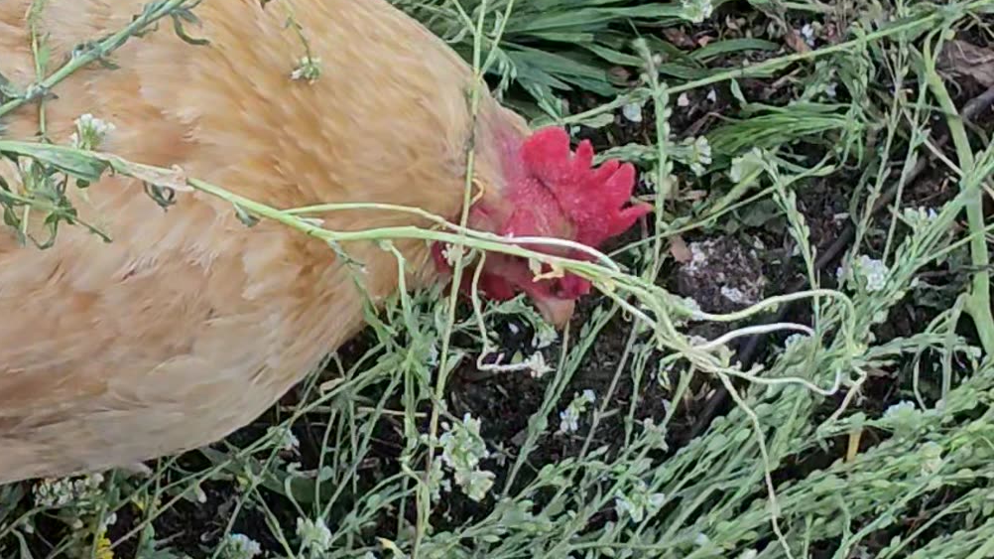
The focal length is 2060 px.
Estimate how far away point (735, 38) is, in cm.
111.2
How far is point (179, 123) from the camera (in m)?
0.76
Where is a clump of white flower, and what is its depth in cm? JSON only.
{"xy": [467, 458], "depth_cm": 79.5}
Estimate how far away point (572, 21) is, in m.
1.06
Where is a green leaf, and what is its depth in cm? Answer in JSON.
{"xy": [72, 162], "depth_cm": 62.2}
